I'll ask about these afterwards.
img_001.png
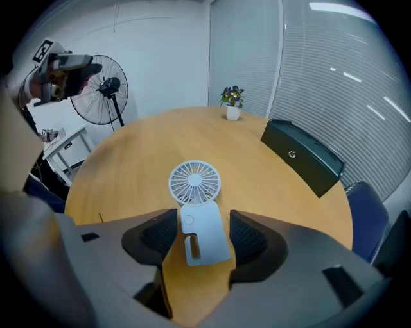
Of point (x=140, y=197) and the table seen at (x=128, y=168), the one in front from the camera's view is point (x=140, y=197).
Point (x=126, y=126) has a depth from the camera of forty-two centimetres.
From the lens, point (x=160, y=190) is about sixteen centimetres away.
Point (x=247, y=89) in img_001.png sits seventy-nine centimetres from the camera.
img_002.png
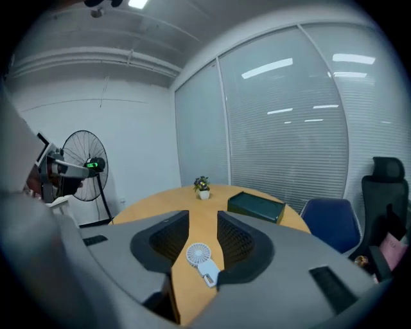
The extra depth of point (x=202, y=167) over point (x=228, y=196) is seventy-four centimetres.
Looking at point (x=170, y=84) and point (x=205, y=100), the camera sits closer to point (x=205, y=100).
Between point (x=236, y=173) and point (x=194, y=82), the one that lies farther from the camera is point (x=194, y=82).
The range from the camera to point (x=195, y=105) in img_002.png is one hundred thirty-seven centimetres.
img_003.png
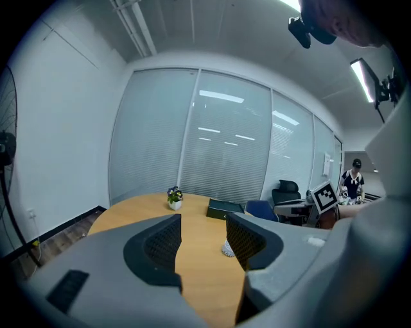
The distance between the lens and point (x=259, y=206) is eighty-four centimetres.
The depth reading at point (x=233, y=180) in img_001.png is nineteen centimetres.
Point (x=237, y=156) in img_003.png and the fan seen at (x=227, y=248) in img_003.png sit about ninety-nine centimetres from each other.
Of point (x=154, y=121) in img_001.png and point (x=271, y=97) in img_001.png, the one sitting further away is point (x=271, y=97) in img_001.png.
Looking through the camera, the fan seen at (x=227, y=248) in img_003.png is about thirty-two centimetres away.
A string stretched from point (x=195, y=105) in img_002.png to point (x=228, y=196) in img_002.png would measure one hundred thirty-six centimetres.
